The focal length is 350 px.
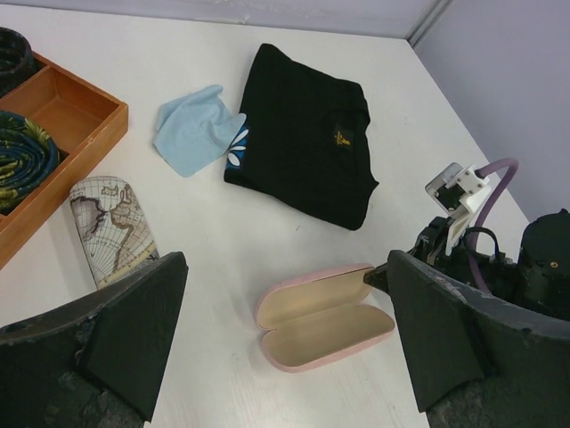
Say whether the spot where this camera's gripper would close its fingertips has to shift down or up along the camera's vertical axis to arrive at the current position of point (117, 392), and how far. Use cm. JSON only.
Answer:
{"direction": "down", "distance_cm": 2.7}

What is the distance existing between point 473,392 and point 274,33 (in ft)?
2.212

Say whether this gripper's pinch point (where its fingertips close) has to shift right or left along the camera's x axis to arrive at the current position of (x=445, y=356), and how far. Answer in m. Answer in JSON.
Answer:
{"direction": "right", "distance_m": 0.045}

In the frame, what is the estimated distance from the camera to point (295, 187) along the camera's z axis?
465mm

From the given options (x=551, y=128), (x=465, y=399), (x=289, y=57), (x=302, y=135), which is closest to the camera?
(x=465, y=399)

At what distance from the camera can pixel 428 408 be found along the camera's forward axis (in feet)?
0.346

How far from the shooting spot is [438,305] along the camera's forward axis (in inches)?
3.83

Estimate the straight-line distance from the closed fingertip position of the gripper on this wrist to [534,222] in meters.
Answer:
0.218

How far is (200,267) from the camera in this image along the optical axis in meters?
0.385

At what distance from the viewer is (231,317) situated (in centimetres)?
37.3

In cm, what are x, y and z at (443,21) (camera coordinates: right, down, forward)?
(35.7, -44.7, 80.4)

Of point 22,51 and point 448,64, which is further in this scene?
point 448,64

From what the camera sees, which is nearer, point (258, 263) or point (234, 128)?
point (258, 263)

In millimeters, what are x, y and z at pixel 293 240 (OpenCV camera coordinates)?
(4, 35, 448)

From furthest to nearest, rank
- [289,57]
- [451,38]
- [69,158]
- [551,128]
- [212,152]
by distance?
1. [451,38]
2. [551,128]
3. [289,57]
4. [212,152]
5. [69,158]

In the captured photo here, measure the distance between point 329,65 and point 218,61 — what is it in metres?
0.220

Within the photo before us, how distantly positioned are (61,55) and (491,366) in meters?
0.550

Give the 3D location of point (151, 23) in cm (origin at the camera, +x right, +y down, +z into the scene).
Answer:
(-21.3, -29.0, 52.7)

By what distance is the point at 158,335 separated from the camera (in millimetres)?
115

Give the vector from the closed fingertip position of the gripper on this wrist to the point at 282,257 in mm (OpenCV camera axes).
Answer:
(-7, 35, 282)

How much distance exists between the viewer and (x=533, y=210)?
732 millimetres

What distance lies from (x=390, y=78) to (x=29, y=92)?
0.621 meters

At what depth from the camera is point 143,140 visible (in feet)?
1.411

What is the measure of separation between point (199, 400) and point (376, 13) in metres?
0.798

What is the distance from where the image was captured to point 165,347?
0.399 feet

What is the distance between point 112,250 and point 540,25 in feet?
2.698

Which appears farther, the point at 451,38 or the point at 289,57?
the point at 451,38
